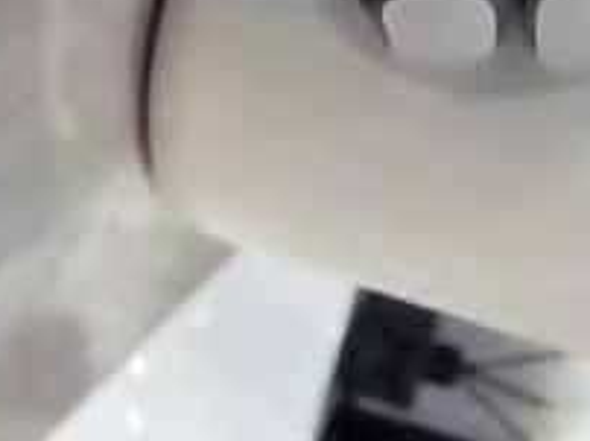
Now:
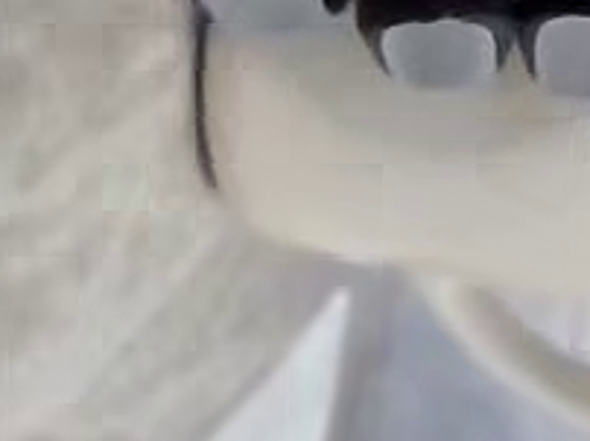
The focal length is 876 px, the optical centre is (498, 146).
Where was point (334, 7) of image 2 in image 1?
on the gripper
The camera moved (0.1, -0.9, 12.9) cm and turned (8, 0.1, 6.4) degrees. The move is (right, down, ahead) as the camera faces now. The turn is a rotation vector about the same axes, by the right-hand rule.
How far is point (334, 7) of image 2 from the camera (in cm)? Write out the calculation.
Match in image 1: it moves with the camera, so can't triangulate
Depth ≈ 11.3 cm
